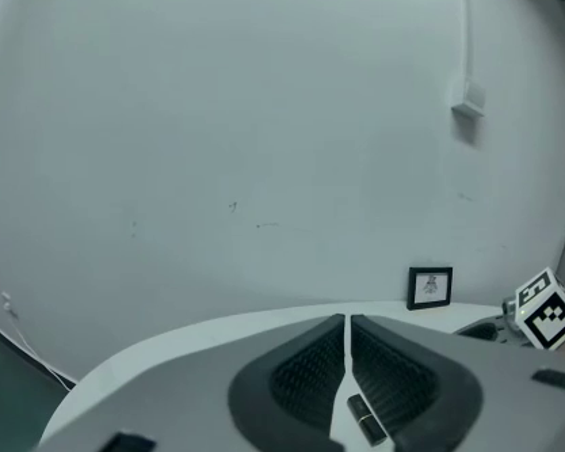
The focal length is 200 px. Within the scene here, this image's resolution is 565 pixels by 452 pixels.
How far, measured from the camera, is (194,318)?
0.506 metres

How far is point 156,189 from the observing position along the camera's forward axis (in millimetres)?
440

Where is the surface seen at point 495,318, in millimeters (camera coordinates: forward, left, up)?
(185, -303, -148)

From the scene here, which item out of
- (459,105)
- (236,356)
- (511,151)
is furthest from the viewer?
(511,151)

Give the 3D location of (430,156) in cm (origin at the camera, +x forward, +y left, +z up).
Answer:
(39.0, -34.7, 17.0)

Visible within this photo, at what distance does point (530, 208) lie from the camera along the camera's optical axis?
395mm

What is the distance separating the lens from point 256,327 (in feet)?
1.299

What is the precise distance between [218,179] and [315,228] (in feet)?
0.749

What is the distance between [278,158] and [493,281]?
818 mm

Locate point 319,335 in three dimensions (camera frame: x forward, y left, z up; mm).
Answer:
(86, -14, -50)

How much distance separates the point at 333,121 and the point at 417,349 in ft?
1.407

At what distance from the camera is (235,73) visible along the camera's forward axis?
37.5cm

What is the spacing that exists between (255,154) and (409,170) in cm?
35.0

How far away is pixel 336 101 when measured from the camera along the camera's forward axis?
0.378 metres

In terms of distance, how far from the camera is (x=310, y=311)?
0.452m

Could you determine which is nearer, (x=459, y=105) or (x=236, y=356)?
(x=236, y=356)

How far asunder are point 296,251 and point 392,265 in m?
0.246

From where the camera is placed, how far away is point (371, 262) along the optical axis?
0.460 meters

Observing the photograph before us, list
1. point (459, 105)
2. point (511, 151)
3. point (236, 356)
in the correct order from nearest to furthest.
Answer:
1. point (236, 356)
2. point (459, 105)
3. point (511, 151)

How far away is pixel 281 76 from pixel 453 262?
0.658 meters

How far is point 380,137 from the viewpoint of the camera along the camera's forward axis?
391mm

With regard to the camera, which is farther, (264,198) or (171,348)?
(264,198)
